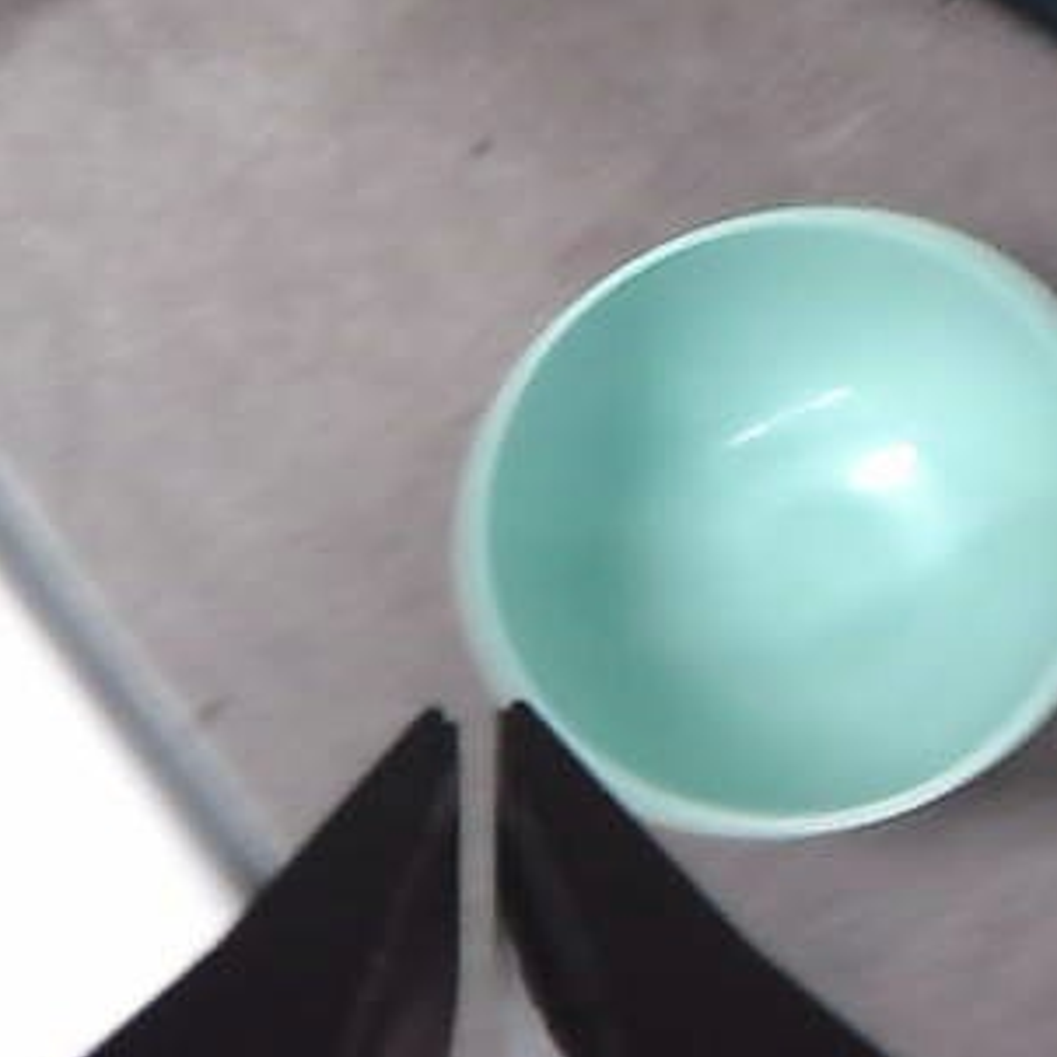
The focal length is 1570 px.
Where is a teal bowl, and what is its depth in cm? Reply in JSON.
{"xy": [803, 498], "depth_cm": 34.3}
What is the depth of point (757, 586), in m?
0.34
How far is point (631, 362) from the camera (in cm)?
33.2
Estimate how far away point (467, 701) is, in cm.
35.4
